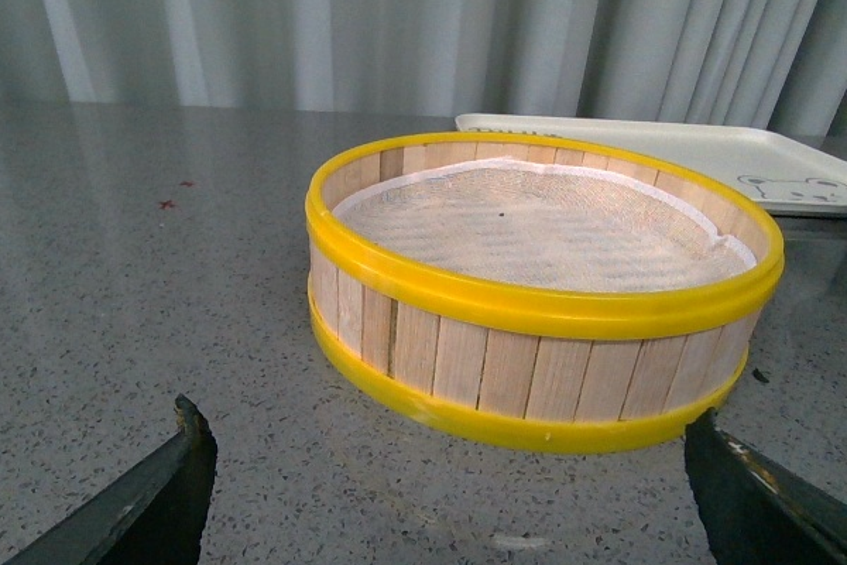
[request] Distance between end-effector fingertips and the yellow-rimmed wooden steamer basket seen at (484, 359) in centimeters? Reply in plain English.
[reply] Straight-line range from the fingertips to the yellow-rimmed wooden steamer basket: 9.7 cm.
